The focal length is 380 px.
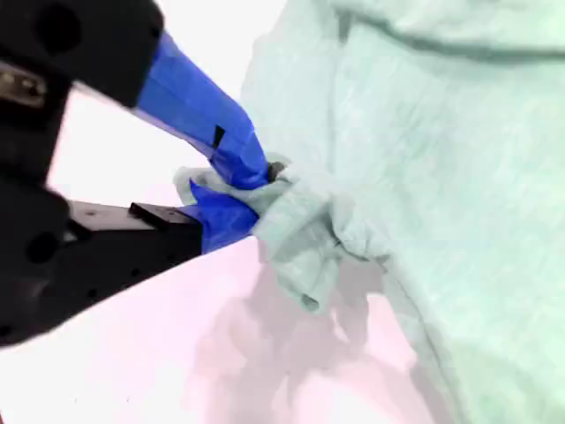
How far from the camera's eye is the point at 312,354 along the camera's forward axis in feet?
0.576

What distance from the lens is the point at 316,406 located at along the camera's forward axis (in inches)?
6.70

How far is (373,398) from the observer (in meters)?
0.156

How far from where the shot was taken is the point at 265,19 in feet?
0.744

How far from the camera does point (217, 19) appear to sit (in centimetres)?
25.7

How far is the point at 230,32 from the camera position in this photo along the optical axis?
247 mm

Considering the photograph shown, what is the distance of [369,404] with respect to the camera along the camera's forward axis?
0.515 feet

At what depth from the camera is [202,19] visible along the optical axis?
0.877 feet

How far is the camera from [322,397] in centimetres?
16.9
